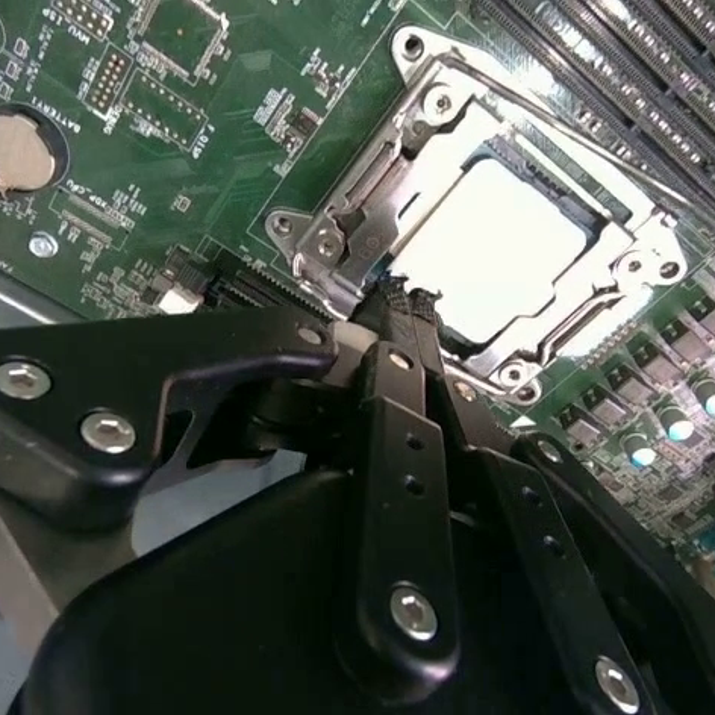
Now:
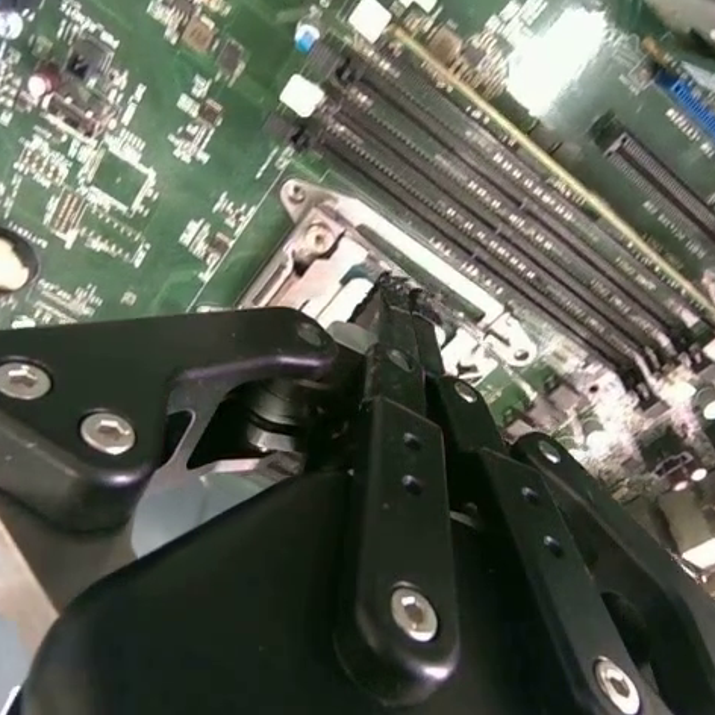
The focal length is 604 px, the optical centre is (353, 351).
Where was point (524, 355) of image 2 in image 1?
[673, 270]
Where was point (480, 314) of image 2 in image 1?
[626, 214]
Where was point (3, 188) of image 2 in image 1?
[27, 47]
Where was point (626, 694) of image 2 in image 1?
on the gripper
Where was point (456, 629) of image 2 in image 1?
on the gripper
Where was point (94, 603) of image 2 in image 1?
on the gripper
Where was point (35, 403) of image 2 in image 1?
on the gripper
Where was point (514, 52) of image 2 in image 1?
out of view
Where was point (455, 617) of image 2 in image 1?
on the gripper
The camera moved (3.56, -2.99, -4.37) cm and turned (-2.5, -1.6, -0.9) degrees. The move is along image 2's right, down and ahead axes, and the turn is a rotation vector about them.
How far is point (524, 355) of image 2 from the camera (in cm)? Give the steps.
Same point in image 1: (673, 270)
Lens distortion: small
With the camera's turn undone = (673, 270) rotated by (2.5, 1.6, 0.9) degrees = (699, 247)
Disparity in x = 699 - 524 = 175 px
Pixels from centre = 699 - 353 = 346 px
Depth = (focal length * move right - pixels from centre * move ahead) / disparity = (604 * 3.56 - 346 * (-4.37)) / 175 = (2150.24 - (-1512.02)) / 175 = 3662.26 / 175 = 20.9 cm
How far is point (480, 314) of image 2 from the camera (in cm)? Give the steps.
Same point in image 1: (626, 214)
Lens distortion: small
With the camera's turn undone = (626, 214) rotated by (2.5, 1.6, 0.9) degrees = (652, 189)
Disparity in x = 652 - 480 = 172 px
Pixels from centre = 652 - 353 = 299 px
Depth = (focal length * move right - pixels from centre * move ahead) / disparity = (604 * 3.56 - 299 * (-4.37)) / 172 = (2150.24 - (-1306.63)) / 172 = 3456.87 / 172 = 20.1 cm
